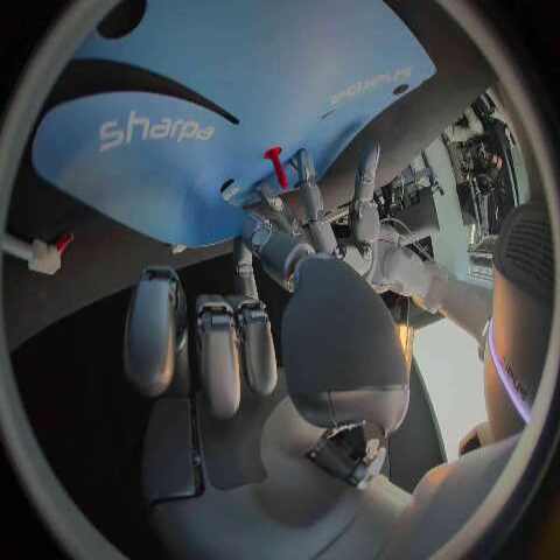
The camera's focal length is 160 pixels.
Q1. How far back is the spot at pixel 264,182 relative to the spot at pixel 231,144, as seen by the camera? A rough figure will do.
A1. The depth of the spot at pixel 264,182 exceeds that of the spot at pixel 231,144 by 8 centimeters.

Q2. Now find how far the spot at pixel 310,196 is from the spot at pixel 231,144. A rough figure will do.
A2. The real-world distance between the spot at pixel 231,144 and the spot at pixel 310,196 is approximately 10 centimeters.

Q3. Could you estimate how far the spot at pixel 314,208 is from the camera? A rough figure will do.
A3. The spot at pixel 314,208 has a depth from the camera of 16 centimeters.

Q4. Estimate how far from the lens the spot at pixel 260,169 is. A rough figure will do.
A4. The camera is separated from the spot at pixel 260,169 by 14 centimeters.

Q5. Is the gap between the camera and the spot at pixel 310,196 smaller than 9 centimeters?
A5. no

